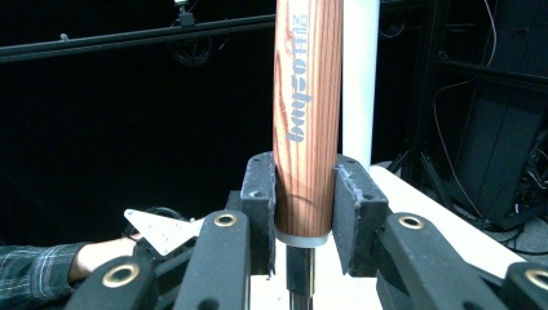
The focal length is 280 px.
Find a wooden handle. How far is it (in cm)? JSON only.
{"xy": [309, 18], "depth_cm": 8.5}
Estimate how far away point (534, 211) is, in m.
1.29
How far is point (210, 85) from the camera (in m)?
1.10
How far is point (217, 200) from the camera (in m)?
1.35
